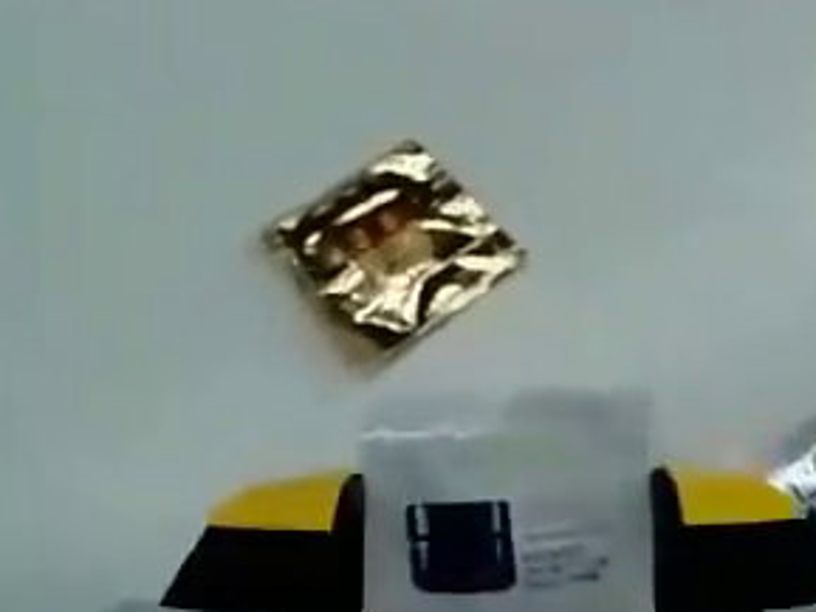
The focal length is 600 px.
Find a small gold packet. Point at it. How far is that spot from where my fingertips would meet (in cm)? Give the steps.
Where the fingertips would meet: at (474, 449), depth: about 12.4 cm
Small gold packet: at (393, 246), depth: about 18.8 cm
Ahead = object depth - fingertip depth = 18.8 - 12.4 = 6.4 cm
Right of the fingertips: about -2.7 cm
Down from the fingertips: about -4.2 cm
Total distance = sqrt(ahead^2 + right^2 + down^2) = sqrt(6.4^2 + (-2.7)^2 + (-4.2)^2) = 8.1 cm
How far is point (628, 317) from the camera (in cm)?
17.5
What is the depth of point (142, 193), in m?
0.200
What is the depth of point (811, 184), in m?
0.207
